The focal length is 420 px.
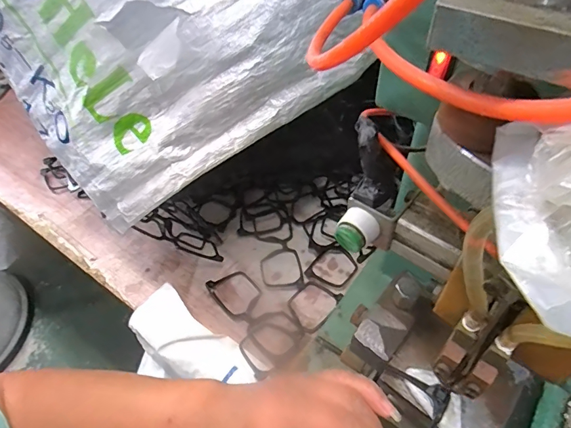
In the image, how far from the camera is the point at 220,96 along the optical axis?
1.292 feet

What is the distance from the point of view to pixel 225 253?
587 mm

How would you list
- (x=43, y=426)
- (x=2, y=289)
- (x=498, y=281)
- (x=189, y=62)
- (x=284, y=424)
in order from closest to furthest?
(x=498, y=281)
(x=284, y=424)
(x=43, y=426)
(x=189, y=62)
(x=2, y=289)

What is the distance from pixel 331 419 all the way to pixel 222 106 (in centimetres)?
28.4

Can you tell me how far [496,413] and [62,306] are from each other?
1428mm

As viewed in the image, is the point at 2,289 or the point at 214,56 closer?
the point at 214,56

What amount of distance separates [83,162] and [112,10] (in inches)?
6.18

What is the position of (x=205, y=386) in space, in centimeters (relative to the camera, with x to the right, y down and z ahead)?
(-6.0, 12.8, 31.2)

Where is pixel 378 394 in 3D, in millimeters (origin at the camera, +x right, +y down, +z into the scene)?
(58, 112, 261)

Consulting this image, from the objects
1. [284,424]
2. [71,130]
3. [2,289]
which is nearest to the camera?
[284,424]

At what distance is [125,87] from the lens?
1.277 ft

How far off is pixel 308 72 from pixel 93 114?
0.701 ft

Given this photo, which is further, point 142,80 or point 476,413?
point 142,80

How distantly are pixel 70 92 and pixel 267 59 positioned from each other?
0.194 meters

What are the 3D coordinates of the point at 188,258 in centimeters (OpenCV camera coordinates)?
(-13.3, 6.2, 57.9)

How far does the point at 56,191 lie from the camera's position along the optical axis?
26.28 inches

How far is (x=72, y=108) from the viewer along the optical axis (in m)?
0.412

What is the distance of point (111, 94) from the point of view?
39.3cm

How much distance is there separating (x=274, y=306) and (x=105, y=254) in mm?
254

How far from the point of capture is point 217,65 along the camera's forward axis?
1.263 ft

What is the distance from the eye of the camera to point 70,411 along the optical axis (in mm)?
308

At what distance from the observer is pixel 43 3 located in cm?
38.4

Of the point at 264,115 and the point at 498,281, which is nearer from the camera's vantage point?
the point at 498,281
